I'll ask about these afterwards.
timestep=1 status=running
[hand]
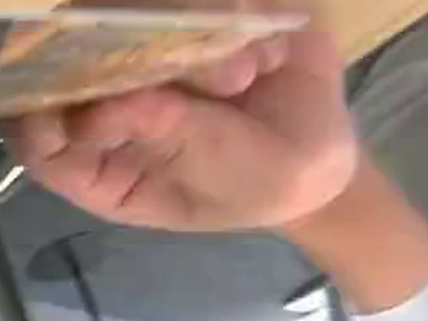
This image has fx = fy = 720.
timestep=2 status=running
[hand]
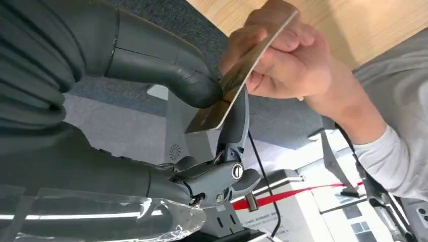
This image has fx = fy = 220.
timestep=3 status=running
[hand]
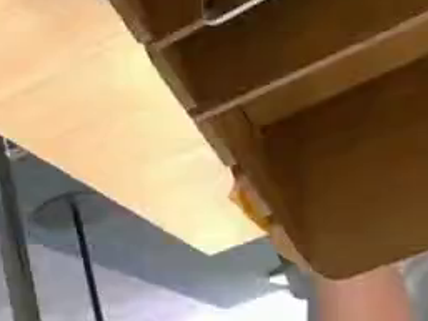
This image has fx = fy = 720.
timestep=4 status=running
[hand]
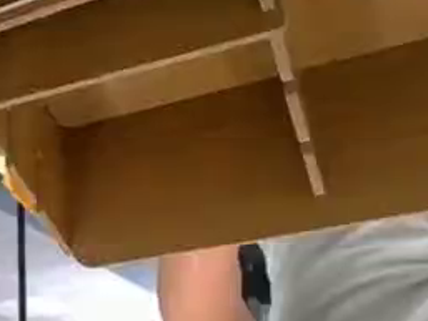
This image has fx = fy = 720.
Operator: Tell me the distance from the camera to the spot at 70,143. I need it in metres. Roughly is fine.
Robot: 0.3 meters
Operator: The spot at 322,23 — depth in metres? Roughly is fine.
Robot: 0.3 meters
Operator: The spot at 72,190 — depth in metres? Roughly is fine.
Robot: 0.3 meters
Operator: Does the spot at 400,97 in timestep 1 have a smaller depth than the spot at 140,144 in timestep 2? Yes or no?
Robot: yes
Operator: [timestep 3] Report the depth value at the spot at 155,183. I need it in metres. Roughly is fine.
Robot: 0.5 meters
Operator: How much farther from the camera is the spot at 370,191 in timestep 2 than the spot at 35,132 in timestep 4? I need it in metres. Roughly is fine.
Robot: 1.3 meters
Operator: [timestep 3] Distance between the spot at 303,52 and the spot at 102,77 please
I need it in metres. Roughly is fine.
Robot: 0.2 meters
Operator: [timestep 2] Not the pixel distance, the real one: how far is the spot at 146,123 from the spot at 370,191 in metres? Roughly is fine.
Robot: 1.8 meters
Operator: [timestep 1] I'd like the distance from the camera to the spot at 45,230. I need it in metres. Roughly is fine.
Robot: 2.2 meters
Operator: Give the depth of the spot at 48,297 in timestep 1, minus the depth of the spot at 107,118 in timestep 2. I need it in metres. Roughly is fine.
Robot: 0.9 meters
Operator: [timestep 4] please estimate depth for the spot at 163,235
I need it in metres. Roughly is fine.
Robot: 0.3 meters
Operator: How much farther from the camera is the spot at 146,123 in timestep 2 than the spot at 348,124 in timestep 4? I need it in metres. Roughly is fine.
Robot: 1.6 meters
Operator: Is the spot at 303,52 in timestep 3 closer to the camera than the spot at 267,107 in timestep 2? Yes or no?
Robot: yes
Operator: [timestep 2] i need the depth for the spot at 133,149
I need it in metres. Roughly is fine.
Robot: 2.3 meters
